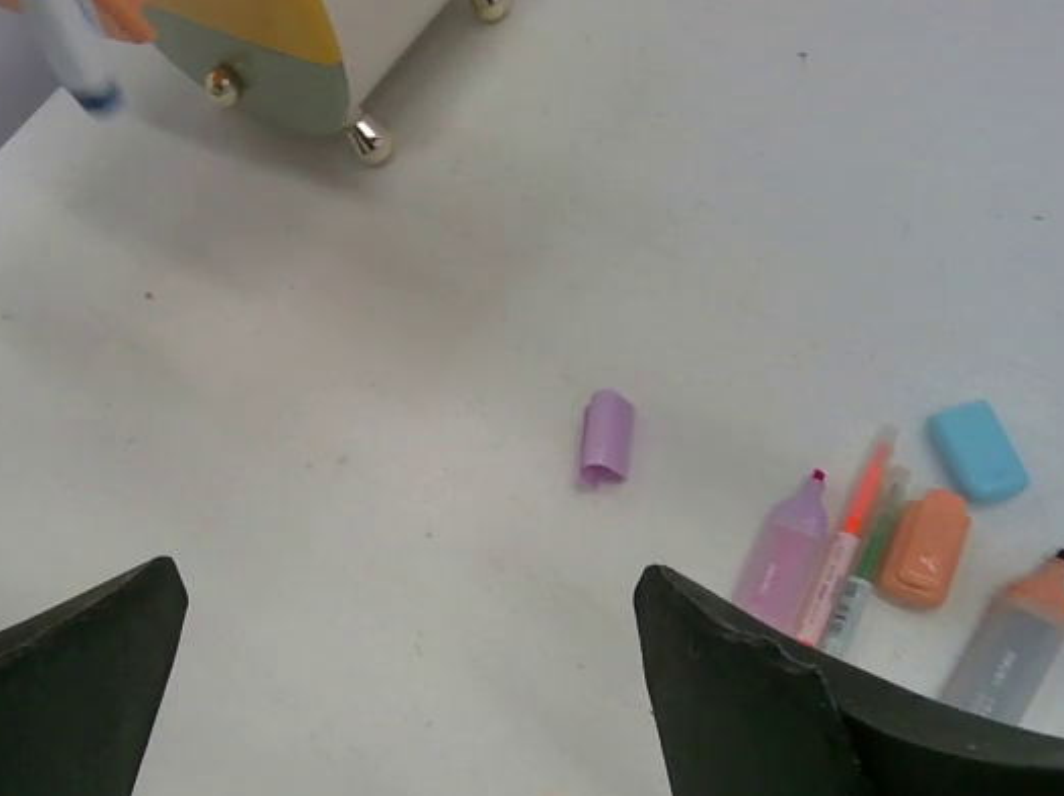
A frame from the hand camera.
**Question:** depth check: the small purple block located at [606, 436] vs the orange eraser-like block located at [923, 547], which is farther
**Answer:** the small purple block

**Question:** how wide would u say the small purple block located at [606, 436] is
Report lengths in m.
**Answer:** about 0.026 m

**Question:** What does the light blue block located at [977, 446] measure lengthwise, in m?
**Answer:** about 0.042 m

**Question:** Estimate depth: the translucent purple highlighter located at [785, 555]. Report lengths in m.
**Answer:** about 0.323 m

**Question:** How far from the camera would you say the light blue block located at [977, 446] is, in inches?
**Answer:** about 12.2 in

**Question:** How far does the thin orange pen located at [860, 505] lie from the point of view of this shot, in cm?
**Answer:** about 32.6 cm

